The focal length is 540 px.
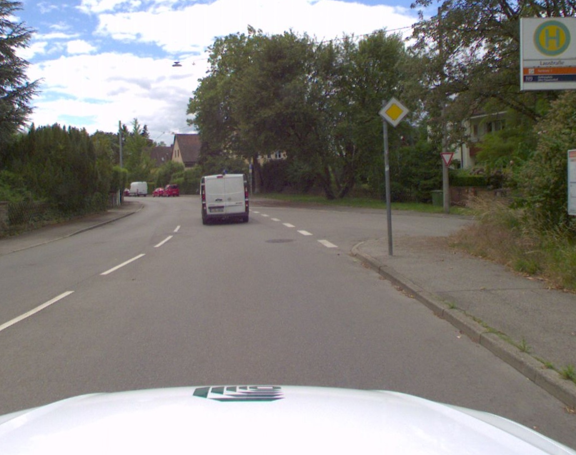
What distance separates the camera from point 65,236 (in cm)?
1895

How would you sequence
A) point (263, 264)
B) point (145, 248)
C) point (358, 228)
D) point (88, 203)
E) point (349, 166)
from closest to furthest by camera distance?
1. point (263, 264)
2. point (145, 248)
3. point (358, 228)
4. point (88, 203)
5. point (349, 166)

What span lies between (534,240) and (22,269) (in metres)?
9.55

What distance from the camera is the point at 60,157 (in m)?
23.3

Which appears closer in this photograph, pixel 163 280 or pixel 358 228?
pixel 163 280

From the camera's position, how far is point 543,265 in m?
8.14

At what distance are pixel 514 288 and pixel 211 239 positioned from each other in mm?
9442

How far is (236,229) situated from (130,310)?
11.9 m

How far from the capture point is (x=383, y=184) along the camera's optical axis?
1484 inches

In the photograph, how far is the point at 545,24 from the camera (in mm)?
7029

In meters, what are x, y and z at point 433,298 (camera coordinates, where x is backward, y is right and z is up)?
(-6.97, 1.73, -0.84)

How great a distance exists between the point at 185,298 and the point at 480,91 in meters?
7.73

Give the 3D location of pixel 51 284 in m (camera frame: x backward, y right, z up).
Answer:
(-8.50, -3.90, -0.92)

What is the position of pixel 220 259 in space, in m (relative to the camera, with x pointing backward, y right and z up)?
(-11.08, -1.46, -0.63)

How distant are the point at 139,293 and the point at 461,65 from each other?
9.67 meters

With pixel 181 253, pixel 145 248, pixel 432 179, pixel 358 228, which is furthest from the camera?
pixel 432 179

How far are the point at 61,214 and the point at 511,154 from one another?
1970cm

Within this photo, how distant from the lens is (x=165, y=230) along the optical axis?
62.7 feet

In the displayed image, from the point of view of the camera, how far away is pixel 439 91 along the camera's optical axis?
12.6 metres

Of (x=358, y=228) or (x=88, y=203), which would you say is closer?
(x=358, y=228)

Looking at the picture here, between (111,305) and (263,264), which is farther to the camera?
(263,264)

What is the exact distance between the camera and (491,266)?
8.98 meters

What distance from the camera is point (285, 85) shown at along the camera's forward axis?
35.6m
